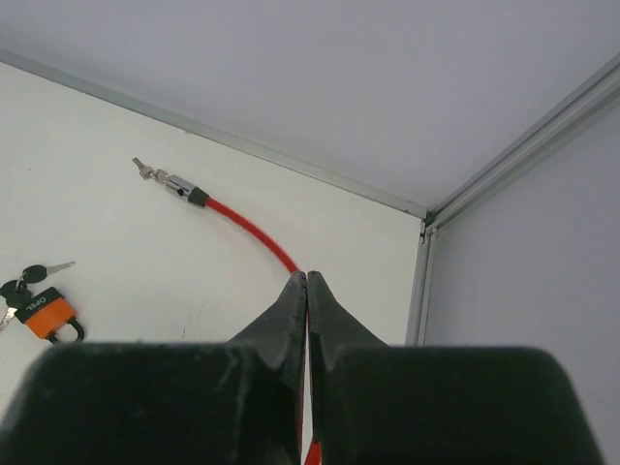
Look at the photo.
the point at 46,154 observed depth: 511 mm
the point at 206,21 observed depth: 440 mm
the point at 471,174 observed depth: 550 mm
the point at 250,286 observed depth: 511 mm
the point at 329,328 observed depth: 88 mm
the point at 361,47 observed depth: 420 mm
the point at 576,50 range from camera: 364 mm
